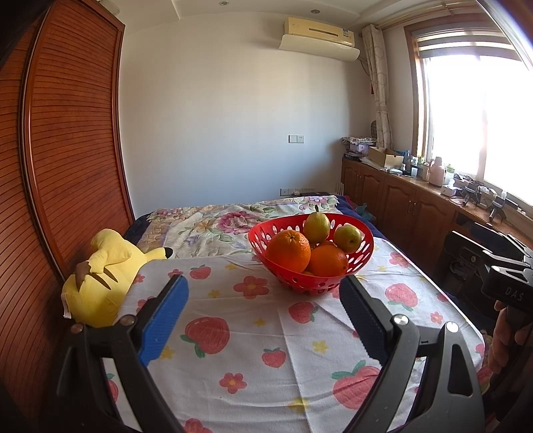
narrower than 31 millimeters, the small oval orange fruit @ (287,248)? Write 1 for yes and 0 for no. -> 0
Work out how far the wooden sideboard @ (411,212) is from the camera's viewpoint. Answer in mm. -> ~1304 millimeters.
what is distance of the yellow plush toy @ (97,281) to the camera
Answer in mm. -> ~422 millimeters.
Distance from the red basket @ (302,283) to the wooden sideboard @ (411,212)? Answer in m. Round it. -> ~1.49 meters.
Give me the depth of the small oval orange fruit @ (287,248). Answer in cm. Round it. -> ~32 centimeters.
